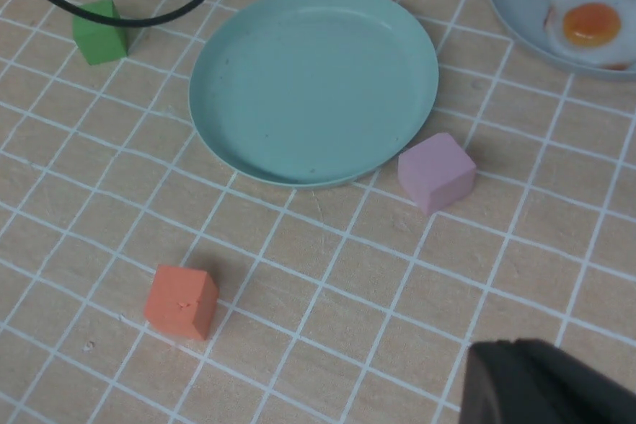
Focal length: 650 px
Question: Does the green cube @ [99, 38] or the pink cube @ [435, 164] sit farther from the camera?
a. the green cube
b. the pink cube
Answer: a

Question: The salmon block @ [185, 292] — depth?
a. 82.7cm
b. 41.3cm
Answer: b

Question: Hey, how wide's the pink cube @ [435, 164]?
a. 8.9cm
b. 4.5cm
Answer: b

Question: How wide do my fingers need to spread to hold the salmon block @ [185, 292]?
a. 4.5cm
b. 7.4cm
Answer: a

